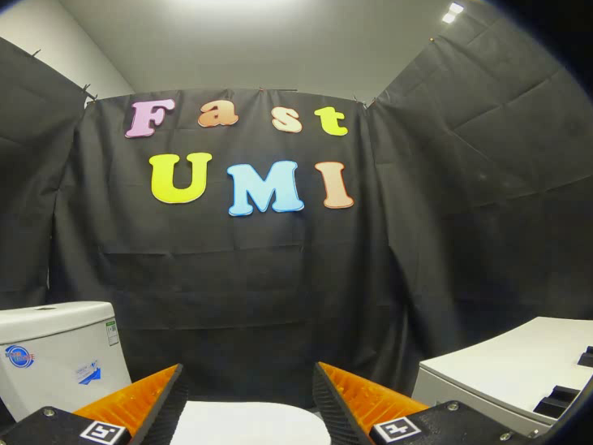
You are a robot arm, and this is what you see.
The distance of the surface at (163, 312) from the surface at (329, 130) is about 1.509 meters.
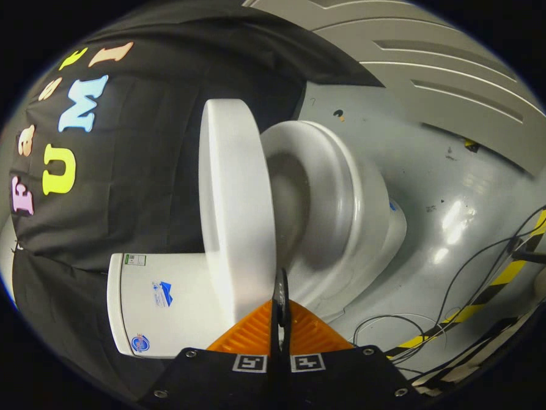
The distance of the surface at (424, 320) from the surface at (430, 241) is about 0.251 meters.
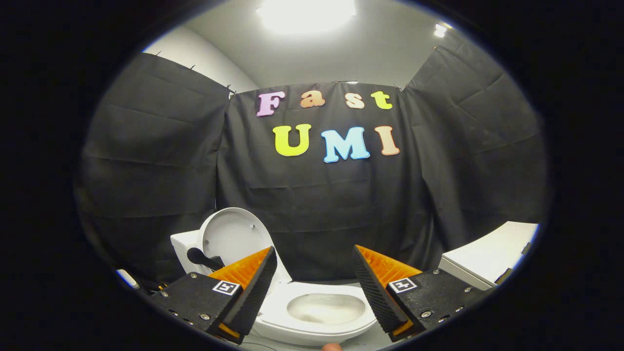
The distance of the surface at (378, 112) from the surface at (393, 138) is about 0.351 meters.
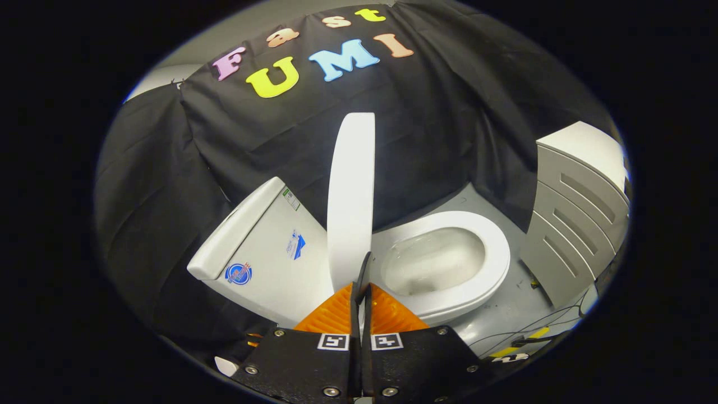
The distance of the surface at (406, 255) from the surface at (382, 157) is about 0.718 meters.
